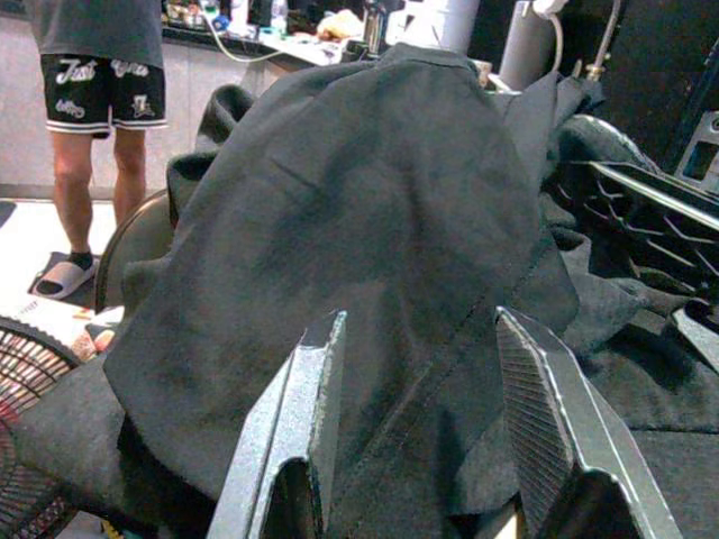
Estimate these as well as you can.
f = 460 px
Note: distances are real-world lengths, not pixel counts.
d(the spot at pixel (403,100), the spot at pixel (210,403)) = 4.9 inches
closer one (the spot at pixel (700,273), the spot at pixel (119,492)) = the spot at pixel (119,492)
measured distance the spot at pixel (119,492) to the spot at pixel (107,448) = 0.6 inches
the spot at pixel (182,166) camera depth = 9.4 inches
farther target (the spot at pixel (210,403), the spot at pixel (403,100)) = the spot at pixel (403,100)
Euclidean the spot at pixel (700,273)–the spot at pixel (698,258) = 0.3 inches
